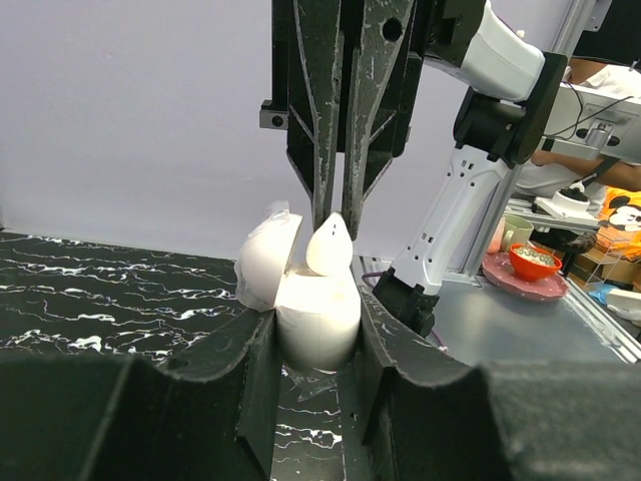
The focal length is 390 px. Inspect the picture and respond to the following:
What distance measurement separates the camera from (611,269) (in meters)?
2.552

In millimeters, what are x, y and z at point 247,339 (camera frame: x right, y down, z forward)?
(-17, 22, 92)

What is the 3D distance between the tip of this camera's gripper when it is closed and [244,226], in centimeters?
70.3

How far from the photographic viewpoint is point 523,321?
77.5cm

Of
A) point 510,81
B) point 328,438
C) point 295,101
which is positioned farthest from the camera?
point 328,438

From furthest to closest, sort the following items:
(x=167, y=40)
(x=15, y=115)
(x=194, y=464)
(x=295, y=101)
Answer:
(x=15, y=115), (x=167, y=40), (x=295, y=101), (x=194, y=464)

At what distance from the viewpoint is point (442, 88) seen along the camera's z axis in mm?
732

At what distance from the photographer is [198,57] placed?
2.199ft

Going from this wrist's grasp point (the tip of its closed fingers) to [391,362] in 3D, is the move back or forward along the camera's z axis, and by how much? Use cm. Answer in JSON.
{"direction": "back", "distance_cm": 7.0}

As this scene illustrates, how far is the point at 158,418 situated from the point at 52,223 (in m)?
0.928

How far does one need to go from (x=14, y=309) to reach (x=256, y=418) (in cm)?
64.2

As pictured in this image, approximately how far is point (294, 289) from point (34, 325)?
600 mm

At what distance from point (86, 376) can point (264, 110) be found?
0.188 m

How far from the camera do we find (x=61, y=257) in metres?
0.693

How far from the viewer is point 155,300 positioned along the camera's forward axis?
2.093 ft

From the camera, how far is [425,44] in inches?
7.26

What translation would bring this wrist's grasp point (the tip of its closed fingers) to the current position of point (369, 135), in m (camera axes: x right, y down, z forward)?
(0.020, -0.061, 0.001)

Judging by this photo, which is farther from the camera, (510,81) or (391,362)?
(510,81)

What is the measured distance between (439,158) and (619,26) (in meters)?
0.404

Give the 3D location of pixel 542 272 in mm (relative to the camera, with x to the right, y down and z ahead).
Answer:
(484, 61, 852)

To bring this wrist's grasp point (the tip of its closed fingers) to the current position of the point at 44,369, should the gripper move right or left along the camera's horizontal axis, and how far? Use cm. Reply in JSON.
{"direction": "left", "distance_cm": 2.3}

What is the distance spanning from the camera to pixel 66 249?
717 mm

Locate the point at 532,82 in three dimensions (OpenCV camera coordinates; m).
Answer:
(0.229, -0.176, 0.421)

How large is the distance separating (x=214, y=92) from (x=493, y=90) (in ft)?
1.597

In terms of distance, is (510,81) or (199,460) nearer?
(199,460)

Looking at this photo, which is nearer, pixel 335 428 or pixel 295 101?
pixel 295 101

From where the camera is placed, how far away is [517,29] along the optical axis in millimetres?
679
